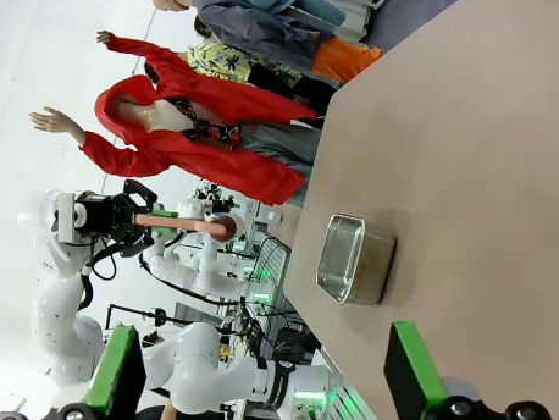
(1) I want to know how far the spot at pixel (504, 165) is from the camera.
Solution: 41.4 cm
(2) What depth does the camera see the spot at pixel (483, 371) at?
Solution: 36.1 cm
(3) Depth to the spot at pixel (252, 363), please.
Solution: 105.9 cm
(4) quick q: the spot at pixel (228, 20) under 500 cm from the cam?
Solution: yes
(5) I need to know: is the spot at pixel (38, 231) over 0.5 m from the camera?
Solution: yes
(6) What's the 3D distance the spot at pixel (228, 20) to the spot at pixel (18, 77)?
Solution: 345.7 cm
